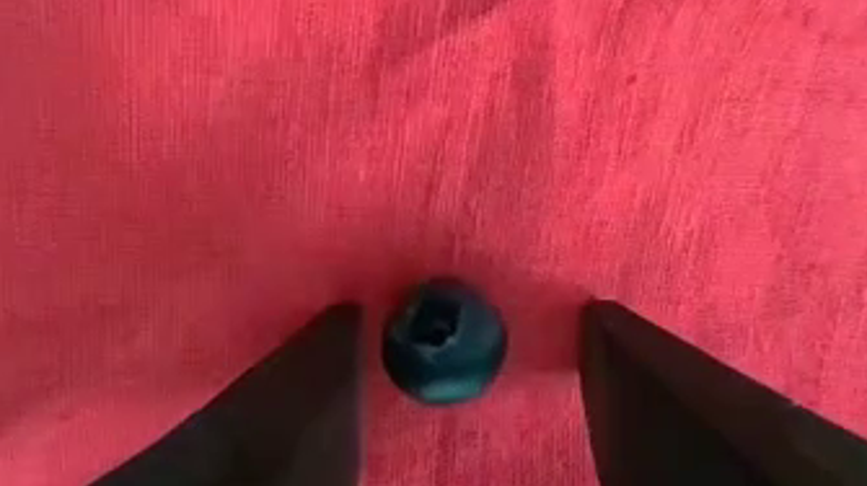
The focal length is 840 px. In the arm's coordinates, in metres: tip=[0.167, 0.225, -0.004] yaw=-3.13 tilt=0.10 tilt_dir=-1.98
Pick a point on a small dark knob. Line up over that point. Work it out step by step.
Small dark knob: pixel (443, 334)
Where the gripper would land: (485, 334)
Gap right in the picture ≈ -0.007 m
Gap up in the picture ≈ 0.005 m
Picture right, in the arm's axes = (cos(yaw), sin(yaw)) = (cos(-3.13), sin(-3.13)) = (-1.000, -0.012)
Picture up, in the arm's axes = (-sin(yaw), cos(yaw)) = (0.012, -1.000)
Move = gap right · picture right + gap up · picture up = -0.007 · (-1.000, -0.012) + 0.005 · (0.012, -1.000) = (0.007, -0.005) m
Goal = tip + move = (0.167, 0.225) + (0.007, -0.005) = (0.174, 0.220) m
Length of the move = √(0.007² + (-0.005)²) = 0.009 m
Lined up to begin with (within 0.02 m)? 0.009 < 0.02, so yes
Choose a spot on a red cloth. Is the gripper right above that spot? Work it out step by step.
Red cloth: pixel (115, 40)
Where the gripper would land: (485, 334)
Gap right in the picture ≈ -0.042 m
Gap up in the picture ≈ 0.038 m
Picture right, in the arm's axes = (cos(yaw), sin(yaw)) = (cos(-3.13), sin(-3.13)) = (-1.000, -0.012)
Picture up, in the arm's axes = (-sin(yaw), cos(yaw)) = (0.012, -1.000)
Move = gap right · picture right + gap up · picture up = -0.042 · (-1.000, -0.012) + 0.038 · (0.012, -1.000) = (0.042, -0.037) m
Goal = tip + move = (0.167, 0.225) + (0.042, -0.037) = (0.209, 0.188) m
Length of the move = √(0.042² + (-0.037)²) = 0.056 m
Lined up (within 0.02 m)? 0.056 ≥ 0.02, so no
